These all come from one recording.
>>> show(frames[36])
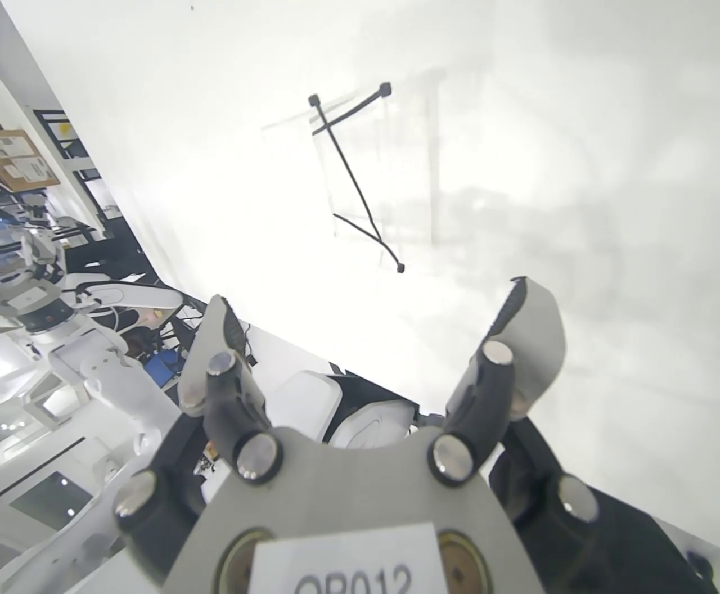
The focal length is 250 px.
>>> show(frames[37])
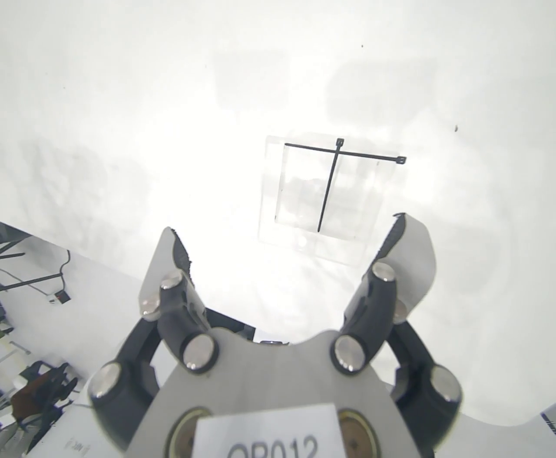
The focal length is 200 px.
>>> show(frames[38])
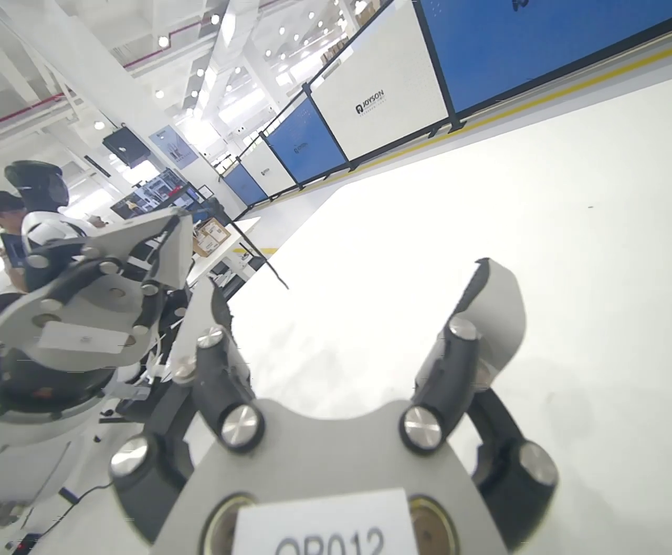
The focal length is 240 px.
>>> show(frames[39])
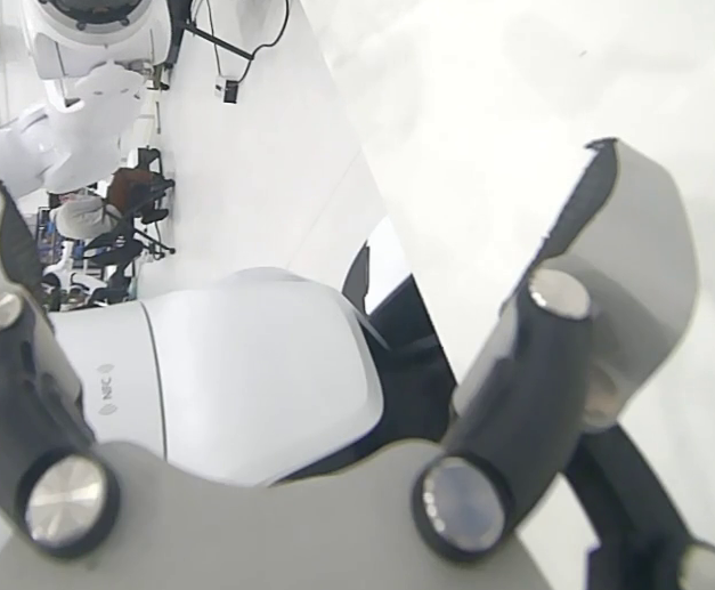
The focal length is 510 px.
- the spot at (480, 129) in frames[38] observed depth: 170.0 cm
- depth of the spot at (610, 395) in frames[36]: 14.7 cm
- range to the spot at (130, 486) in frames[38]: 5.6 cm
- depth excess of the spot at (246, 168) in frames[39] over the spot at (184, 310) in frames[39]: 181.8 cm
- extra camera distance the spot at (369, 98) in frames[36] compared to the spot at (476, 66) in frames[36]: 3.0 cm
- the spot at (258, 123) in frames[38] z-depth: 454.2 cm
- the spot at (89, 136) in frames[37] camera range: 24.7 cm
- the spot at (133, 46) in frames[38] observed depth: 328.3 cm
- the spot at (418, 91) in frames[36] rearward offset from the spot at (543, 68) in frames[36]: 3.0 cm
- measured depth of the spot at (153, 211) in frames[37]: 26.7 cm
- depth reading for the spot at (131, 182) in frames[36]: 43.7 cm
